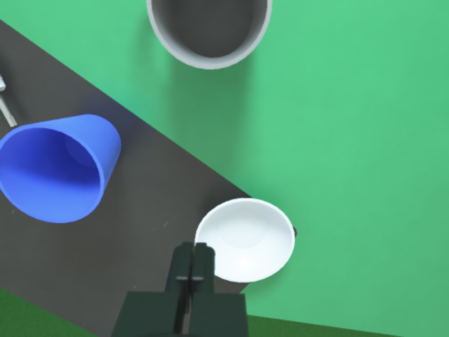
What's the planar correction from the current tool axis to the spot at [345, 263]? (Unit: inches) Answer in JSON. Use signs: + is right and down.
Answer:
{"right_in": 6.8, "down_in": 6.8}
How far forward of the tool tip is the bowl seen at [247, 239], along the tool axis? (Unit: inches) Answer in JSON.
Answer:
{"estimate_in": 8.1}
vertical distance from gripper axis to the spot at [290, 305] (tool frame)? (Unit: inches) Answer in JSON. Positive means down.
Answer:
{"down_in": 9.6}
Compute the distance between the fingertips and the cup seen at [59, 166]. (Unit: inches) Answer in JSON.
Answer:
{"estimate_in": 9.4}
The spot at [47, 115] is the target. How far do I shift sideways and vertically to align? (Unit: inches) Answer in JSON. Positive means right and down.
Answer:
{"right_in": -6.8, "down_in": -1.0}
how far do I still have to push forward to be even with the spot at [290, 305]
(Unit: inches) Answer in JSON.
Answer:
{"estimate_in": 8.3}
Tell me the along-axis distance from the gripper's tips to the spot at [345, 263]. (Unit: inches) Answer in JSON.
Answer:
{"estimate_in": 8.3}
